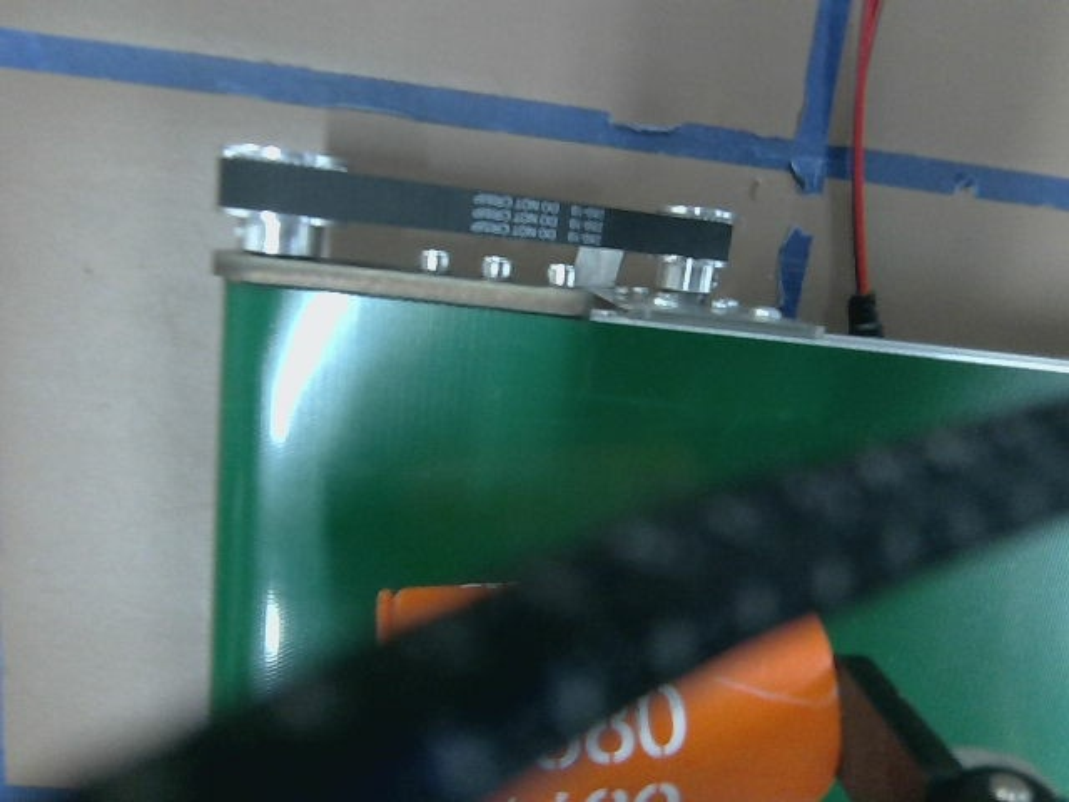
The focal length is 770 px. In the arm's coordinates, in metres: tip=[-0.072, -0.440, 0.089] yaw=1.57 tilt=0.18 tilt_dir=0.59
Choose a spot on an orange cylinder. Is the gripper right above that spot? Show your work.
Orange cylinder: at (744, 730)
Spot straight below the gripper: (598, 681)
Error right in the image ≈ 0.022 m
Error up in the image ≈ 0.005 m, after correcting for the viewing angle (in raw pixels, the point is below the landing spot)
Image right, in the arm's axes = (cos(yaw), sin(yaw)) = (cos(1.57), sin(1.57)) = (0.001, 1.000)
Image up, in the arm's axes = (-sin(yaw), cos(yaw)) = (-1.000, 0.001)
Move = error right × image right + error up × image up = 0.022 × (0.001, 1.000) + 0.005 × (-1.000, 0.001) = (-0.005, 0.022) m
Goal = tip + move = (-0.072, -0.440) + (-0.005, 0.022) = (-0.077, -0.418) m
Length of the move = √((-0.005)² + 0.022²) = 0.023 m
Lined up (within 0.02 m)? 0.023 ≥ 0.02, so no
